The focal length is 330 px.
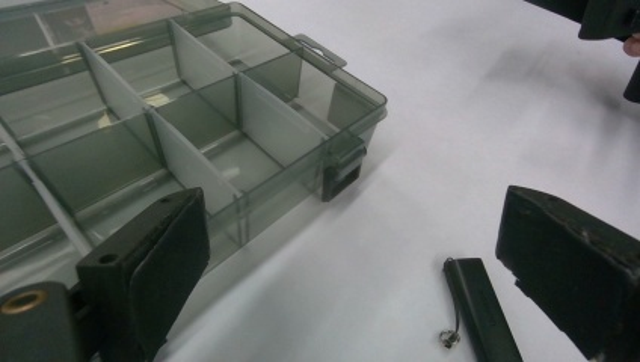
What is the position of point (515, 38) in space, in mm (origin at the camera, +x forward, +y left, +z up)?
(348, -209, 153)

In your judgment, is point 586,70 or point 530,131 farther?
point 586,70

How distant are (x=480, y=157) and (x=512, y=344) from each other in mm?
123

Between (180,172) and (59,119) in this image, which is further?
(59,119)

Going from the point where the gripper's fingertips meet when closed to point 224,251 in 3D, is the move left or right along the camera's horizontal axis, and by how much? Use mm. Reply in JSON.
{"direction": "left", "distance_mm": 50}

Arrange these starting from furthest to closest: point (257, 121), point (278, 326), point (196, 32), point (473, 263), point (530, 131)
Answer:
point (530, 131), point (196, 32), point (257, 121), point (473, 263), point (278, 326)

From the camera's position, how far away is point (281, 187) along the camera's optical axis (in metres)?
0.14

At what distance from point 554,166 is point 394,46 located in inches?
6.48

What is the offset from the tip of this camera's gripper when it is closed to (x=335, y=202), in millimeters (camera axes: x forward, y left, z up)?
(65, 1, -4)

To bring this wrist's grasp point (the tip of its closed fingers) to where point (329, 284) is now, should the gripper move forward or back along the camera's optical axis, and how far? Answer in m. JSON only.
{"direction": "forward", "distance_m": 0.037}

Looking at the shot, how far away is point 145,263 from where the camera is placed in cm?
6.3

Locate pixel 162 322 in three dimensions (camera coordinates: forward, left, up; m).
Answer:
(0.067, 0.033, -0.029)

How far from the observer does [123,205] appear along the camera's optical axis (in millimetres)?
155

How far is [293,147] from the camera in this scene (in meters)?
0.17

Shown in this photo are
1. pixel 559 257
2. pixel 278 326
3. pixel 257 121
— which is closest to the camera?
pixel 559 257

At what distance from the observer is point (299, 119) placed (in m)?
0.15

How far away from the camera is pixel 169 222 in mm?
73

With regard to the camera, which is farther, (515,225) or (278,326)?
(278,326)

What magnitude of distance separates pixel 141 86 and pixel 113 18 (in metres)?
0.09

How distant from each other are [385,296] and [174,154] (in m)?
0.12

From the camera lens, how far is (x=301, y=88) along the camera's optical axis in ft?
0.70

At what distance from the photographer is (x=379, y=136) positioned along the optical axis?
0.22 meters

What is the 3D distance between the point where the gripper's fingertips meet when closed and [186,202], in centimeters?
5.4

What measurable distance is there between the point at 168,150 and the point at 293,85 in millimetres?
92

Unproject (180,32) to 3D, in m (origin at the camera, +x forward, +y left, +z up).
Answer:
(0.187, 0.081, 0.086)

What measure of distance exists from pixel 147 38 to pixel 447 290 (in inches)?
8.34

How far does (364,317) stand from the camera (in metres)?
0.14
